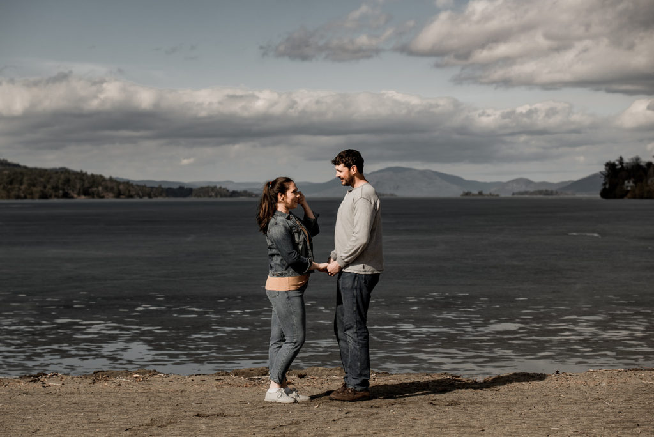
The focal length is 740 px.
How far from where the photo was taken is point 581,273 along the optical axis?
30.9 meters

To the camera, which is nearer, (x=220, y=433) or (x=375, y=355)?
(x=220, y=433)

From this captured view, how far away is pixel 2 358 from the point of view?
1397cm

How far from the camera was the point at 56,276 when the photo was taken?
31.2 meters

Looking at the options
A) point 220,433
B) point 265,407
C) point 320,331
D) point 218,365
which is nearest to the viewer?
point 220,433

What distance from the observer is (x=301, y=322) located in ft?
27.2

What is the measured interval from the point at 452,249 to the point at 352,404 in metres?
39.2

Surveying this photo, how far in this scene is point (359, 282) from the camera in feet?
27.0

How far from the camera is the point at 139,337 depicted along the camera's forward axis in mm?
16297

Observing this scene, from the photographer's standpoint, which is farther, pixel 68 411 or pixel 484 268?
pixel 484 268

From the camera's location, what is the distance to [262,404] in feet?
27.9

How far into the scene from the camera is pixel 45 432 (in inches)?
285

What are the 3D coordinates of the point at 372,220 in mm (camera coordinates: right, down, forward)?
(492, 24, 8047)

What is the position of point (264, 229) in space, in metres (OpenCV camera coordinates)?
(-0.71, 0.13, 8.34)

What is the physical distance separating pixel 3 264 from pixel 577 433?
35.7m

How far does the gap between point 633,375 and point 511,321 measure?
752 centimetres

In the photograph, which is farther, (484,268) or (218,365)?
(484,268)

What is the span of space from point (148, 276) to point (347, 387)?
23.5 m

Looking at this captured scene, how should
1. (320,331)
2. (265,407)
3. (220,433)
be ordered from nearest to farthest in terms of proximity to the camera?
(220,433) → (265,407) → (320,331)

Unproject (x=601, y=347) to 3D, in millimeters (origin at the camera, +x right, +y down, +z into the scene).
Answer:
(5439, 2552, 14594)

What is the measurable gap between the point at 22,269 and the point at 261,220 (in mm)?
29496

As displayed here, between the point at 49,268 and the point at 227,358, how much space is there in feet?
78.4

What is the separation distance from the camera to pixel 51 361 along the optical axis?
13.7 m
